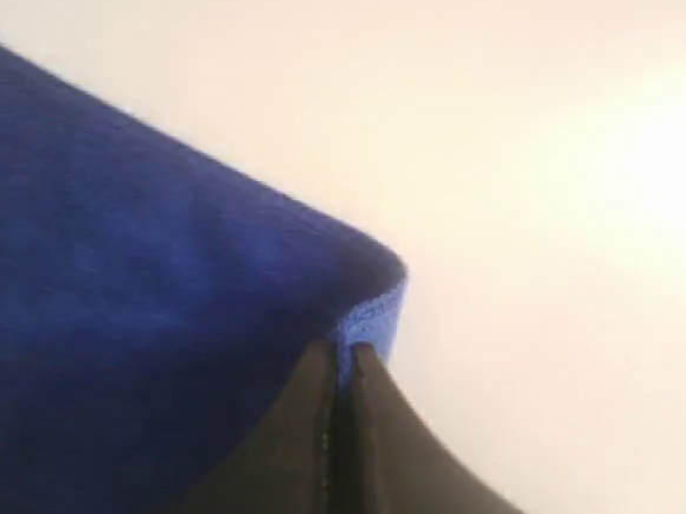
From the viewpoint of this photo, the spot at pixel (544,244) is 17.8cm away.
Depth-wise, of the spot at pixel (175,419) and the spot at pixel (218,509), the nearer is the spot at pixel (218,509).
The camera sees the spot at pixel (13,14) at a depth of 16.3cm.
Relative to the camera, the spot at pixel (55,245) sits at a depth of 16.0cm.
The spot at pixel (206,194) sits 16.6cm from the camera.
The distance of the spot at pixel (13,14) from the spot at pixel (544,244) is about 16.8cm.
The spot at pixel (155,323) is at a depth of 16.2cm.
